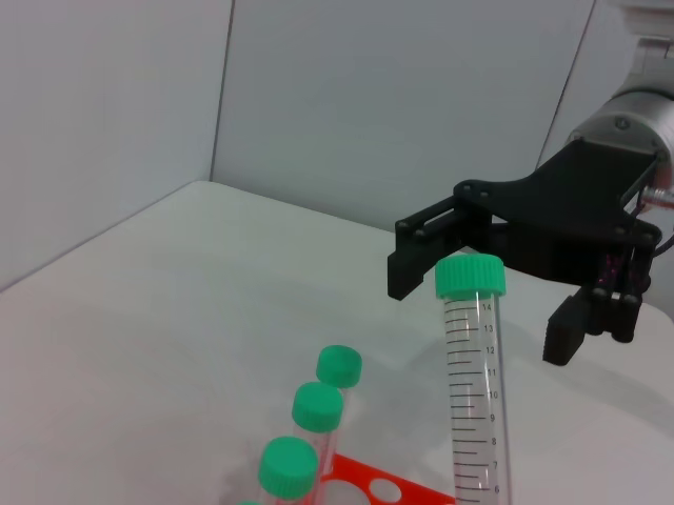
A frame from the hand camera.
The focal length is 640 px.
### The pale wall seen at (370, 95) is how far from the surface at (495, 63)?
14.2 centimeters

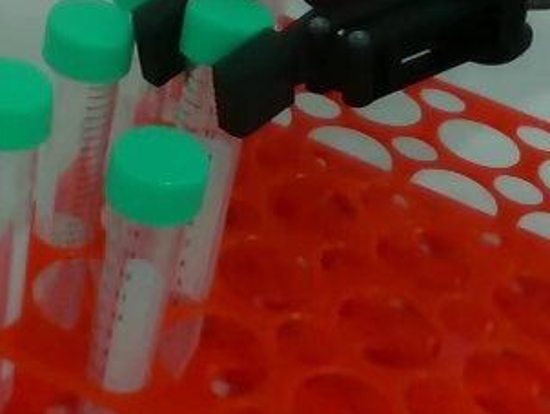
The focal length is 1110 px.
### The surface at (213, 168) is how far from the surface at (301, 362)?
5.5 centimeters

